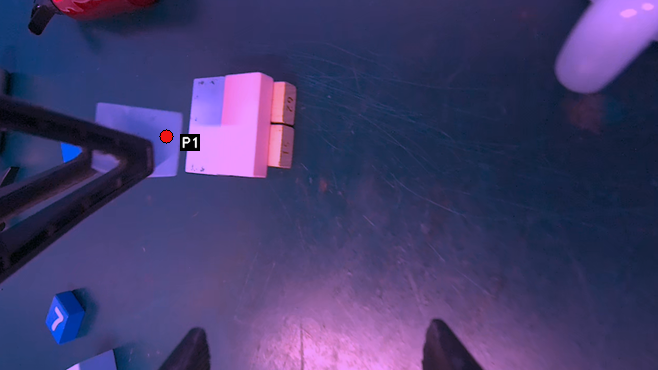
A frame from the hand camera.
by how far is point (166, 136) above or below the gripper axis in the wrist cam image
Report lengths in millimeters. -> 13 mm up relative to the gripper axis.
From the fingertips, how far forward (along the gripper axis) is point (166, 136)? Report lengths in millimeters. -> 95 mm more.
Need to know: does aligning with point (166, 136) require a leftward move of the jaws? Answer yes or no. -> yes
